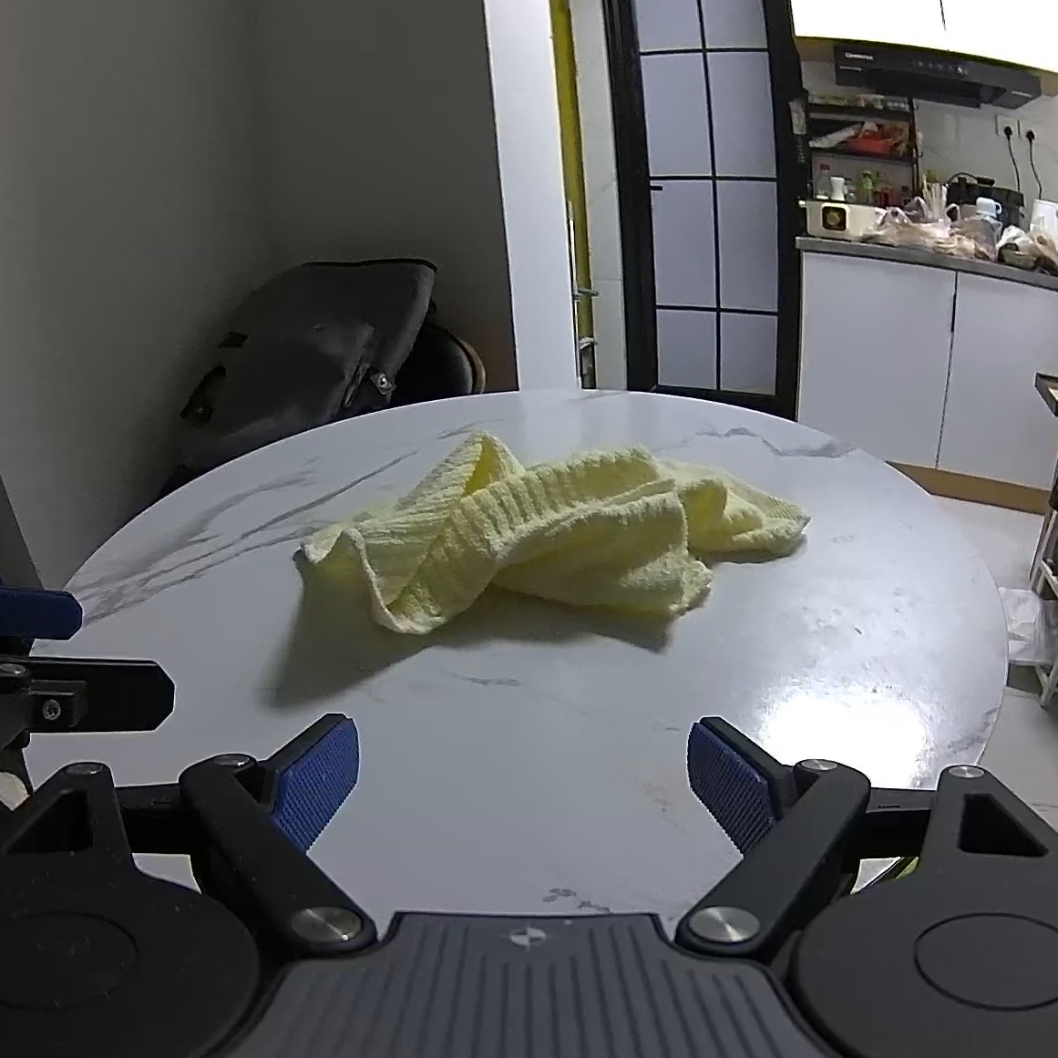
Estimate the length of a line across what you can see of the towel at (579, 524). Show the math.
True size ≈ 28.4 cm
Endpoints: (306, 542), (802, 511)
Apparent size = sqrt((802 - 306)^2 + (542 - 511)^2) = 497 px
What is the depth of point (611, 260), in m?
2.50
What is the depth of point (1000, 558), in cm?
158.5
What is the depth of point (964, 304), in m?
1.58
